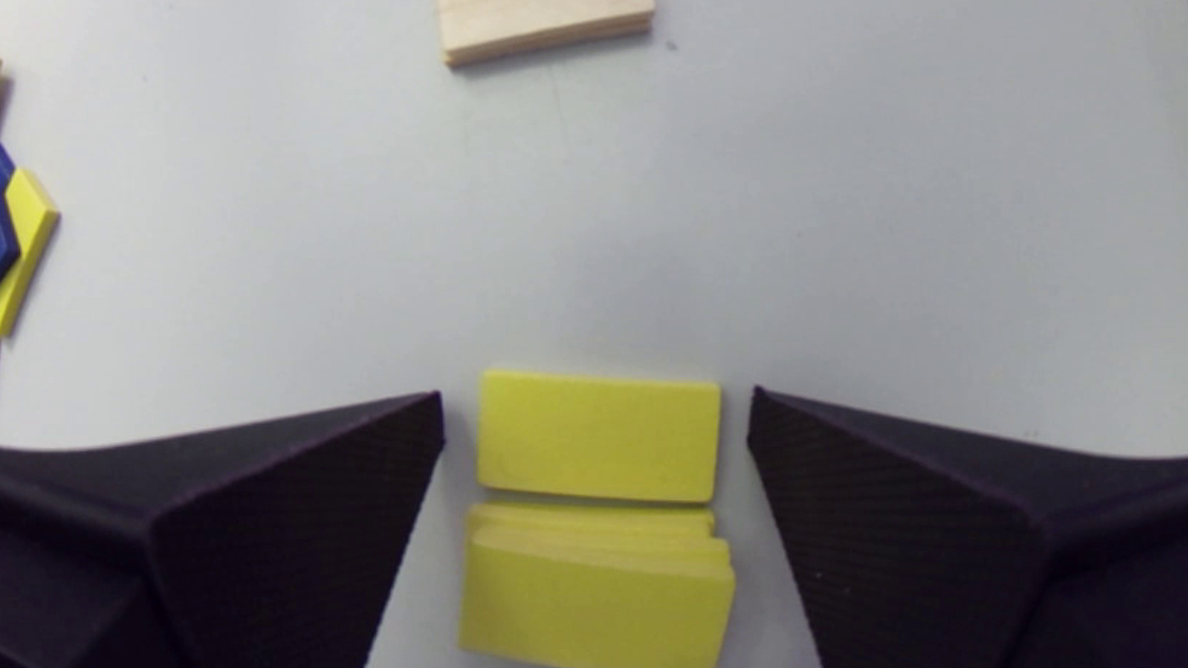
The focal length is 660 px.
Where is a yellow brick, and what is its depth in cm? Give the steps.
Location: (601, 437)
Opposite edges: (476, 431), (716, 444)
Size in pixels = sqrt((716 - 476)^2 + (444 - 431)^2) = 240 px
True size: about 4.4 cm
Depth = focal length * true size / size in pixels = 660 * 4.4 / 240 = 12.1 cm
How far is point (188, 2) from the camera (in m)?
0.129
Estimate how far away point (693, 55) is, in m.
0.121
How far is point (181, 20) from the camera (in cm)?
12.9
